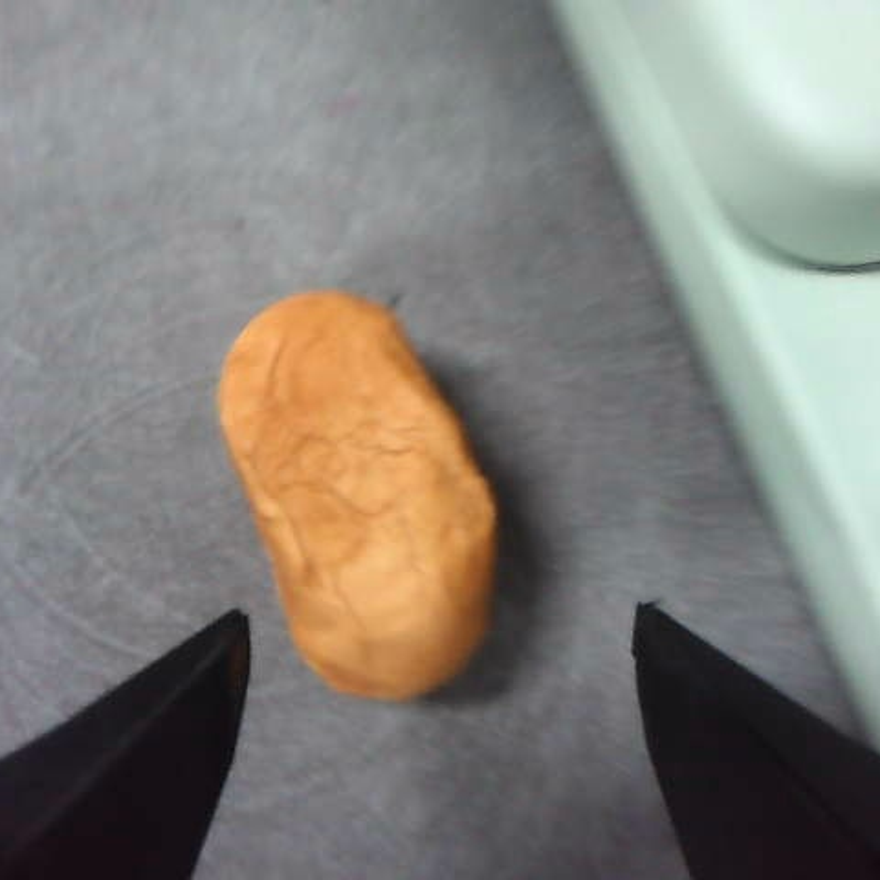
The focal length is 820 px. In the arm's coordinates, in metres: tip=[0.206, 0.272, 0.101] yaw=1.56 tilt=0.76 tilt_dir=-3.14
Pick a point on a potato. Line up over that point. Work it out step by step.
Potato: at (356, 492)
Going straight down, the gripper lands at: (444, 670)
Gap right in the picture ≈ -0.018 m
Gap up in the picture ≈ 0.033 m
Picture right, in the arm's axes = (cos(yaw), sin(yaw)) = (cos(1.56), sin(1.56)) = (0.011, 1.000)
Picture up, in the arm's axes = (-sin(yaw), cos(yaw)) = (-1.000, 0.011)
Move = gap right × picture right + gap up × picture up = -0.018 × (0.011, 1.000) + 0.033 × (-1.000, 0.011) = (-0.033, -0.018) m
Goal = tip + move = (0.206, 0.272) + (-0.033, -0.018) = (0.173, 0.254) m
Length of the move = √((-0.033)² + (-0.018)²) = 0.038 m
Lined up already (within 0.02 m)? 0.038 ≥ 0.02, so no
